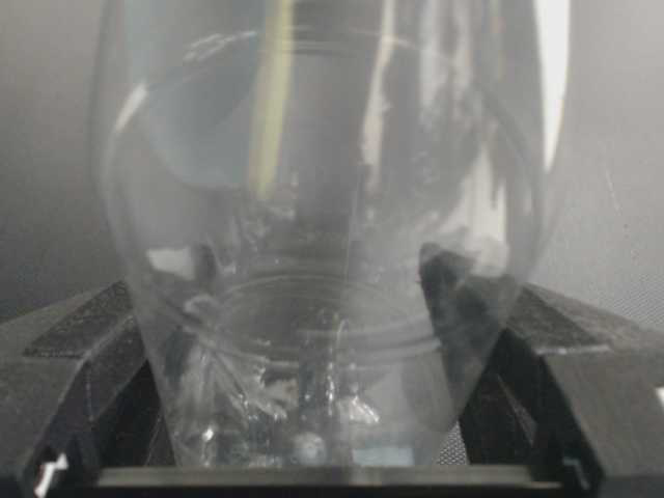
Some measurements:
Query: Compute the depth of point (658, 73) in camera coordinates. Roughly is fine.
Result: Approximately 16 cm.
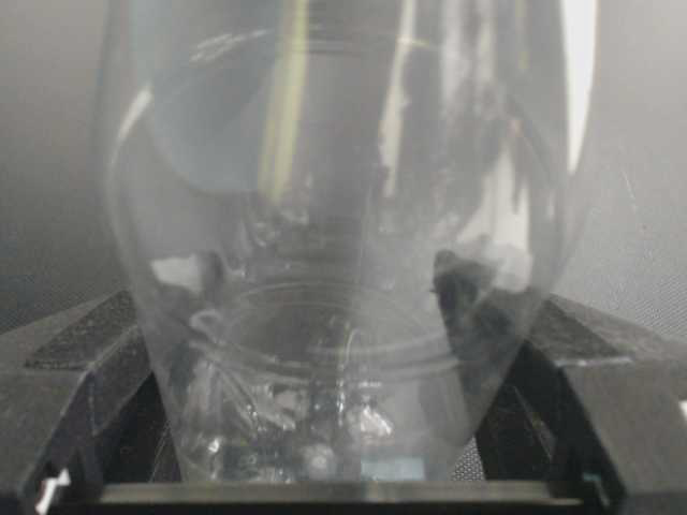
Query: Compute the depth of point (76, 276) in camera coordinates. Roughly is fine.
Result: Approximately 13 cm.
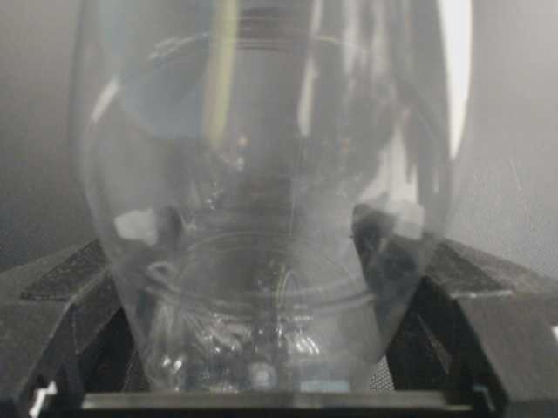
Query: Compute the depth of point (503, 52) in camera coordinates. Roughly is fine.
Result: Approximately 16 cm.
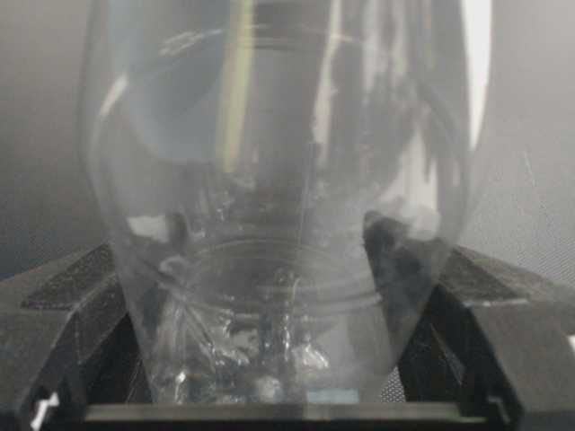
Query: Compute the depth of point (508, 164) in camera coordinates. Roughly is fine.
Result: Approximately 15 cm.
